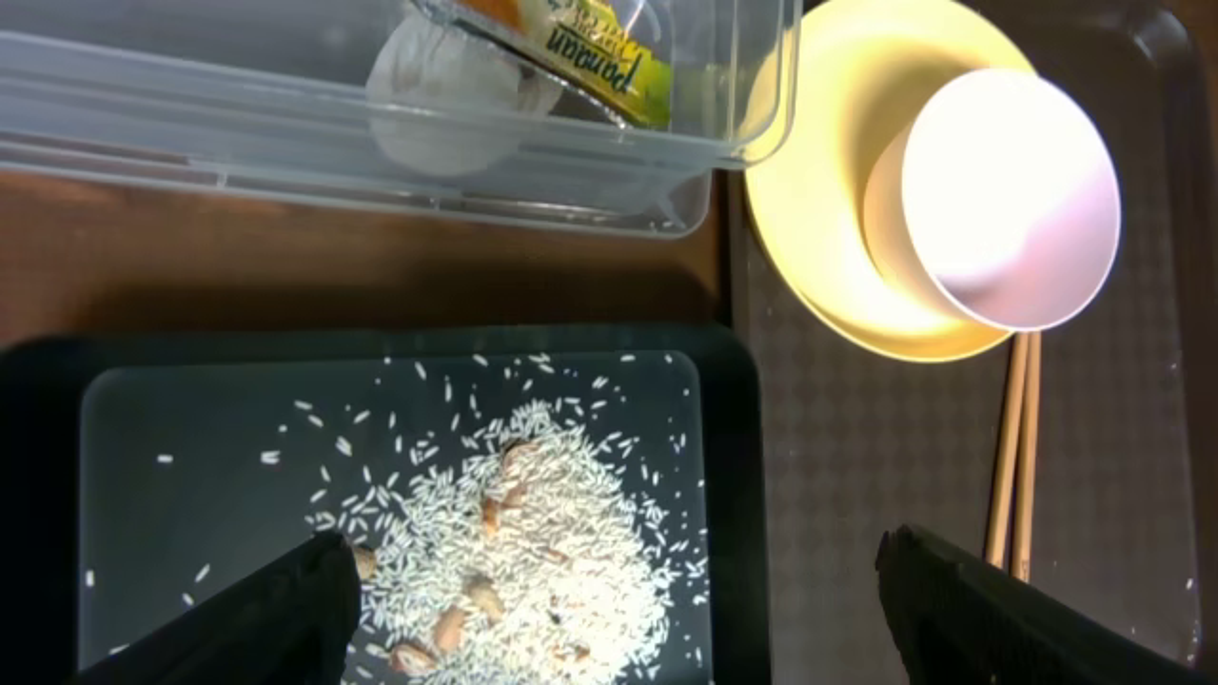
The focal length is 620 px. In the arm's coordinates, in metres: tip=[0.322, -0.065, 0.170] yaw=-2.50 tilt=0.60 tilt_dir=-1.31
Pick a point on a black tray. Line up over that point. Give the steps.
Black tray: pixel (187, 398)
Going straight down, the gripper lands at: (509, 459)
Error right in the image ≈ -0.124 m
Error up in the image ≈ 0.024 m
Image right, in the arm's axes = (cos(yaw), sin(yaw)) = (cos(-2.50), sin(-2.50)) = (-0.801, -0.598)
Image up, in the arm's axes = (-sin(yaw), cos(yaw)) = (0.598, -0.801)
Move = error right × image right + error up × image up = -0.124 × (-0.801, -0.598) + 0.024 × (0.598, -0.801) = (0.114, 0.055) m
New position = tip + move = (0.322, -0.065) + (0.114, 0.055) = (0.436, -0.010) m
Distance to move = √(0.114² + 0.055²) = 0.127 m
Lined up already (within 0.02 m)? 0.127 ≥ 0.02, so no
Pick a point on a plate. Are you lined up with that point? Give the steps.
Plate: pixel (885, 48)
Going straight down, the gripper lands at: (509, 459)
Error right in the image ≈ 0.185 m
Error up in the image ≈ 0.205 m
Image right, in the arm's axes = (cos(yaw), sin(yaw)) = (cos(-2.50), sin(-2.50)) = (-0.801, -0.598)
Image up, in the arm's axes = (-sin(yaw), cos(yaw)) = (0.598, -0.801)
Move = error right × image right + error up × image up = 0.185 × (-0.801, -0.598) + 0.205 × (0.598, -0.801) = (-0.026, -0.275) m
New position = tip + move = (0.322, -0.065) + (-0.026, -0.275) = (0.296, -0.340) m
Distance to move = √((-0.026)² + (-0.275)²) = 0.276 m
Lined up (within 0.02 m)? 0.276 ≥ 0.02, so no
